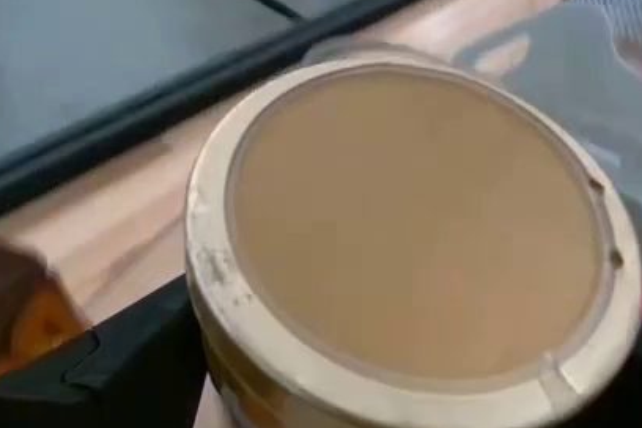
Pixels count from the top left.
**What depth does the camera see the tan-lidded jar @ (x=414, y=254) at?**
The depth is 5.9cm.

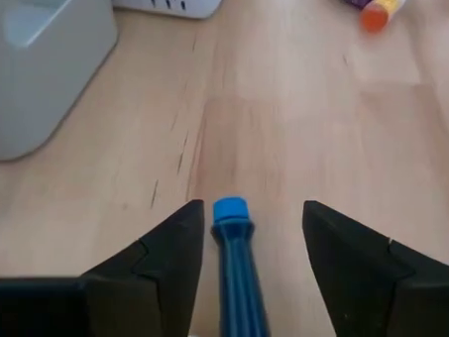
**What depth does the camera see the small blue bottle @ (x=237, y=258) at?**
The depth is 12.9cm.

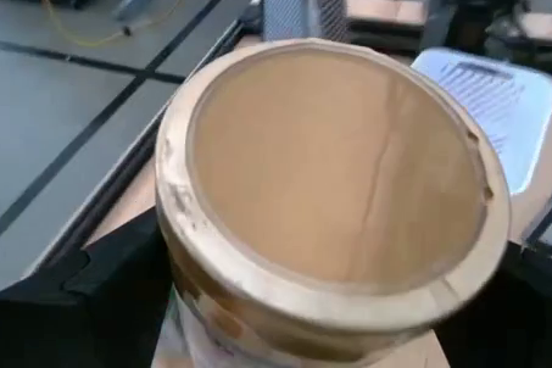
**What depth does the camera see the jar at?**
The depth is 6.8cm.

